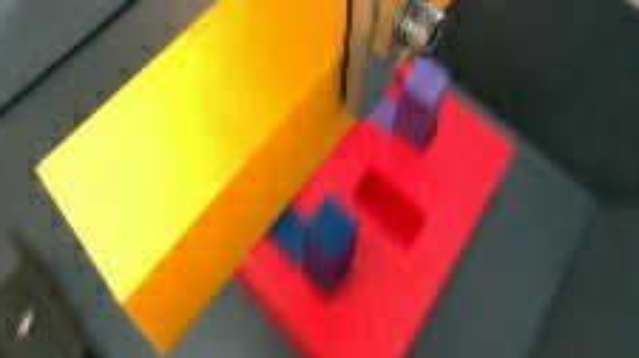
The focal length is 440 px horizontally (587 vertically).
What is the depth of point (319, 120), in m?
0.144
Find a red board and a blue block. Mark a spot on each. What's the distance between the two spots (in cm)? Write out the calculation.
Red board: pixel (416, 214), depth ≈ 39.7 cm
Blue block: pixel (330, 240), depth ≈ 31.7 cm
Offset across the image ≈ 8.3 cm
Depth offset = 39.7 − 31.7 = 8.0 cm
Total distance = √(offset across the image² + depth offset²) = √(8.3² + 8.0²) = 11.5 cm
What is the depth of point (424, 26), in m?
0.111
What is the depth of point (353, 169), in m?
0.416
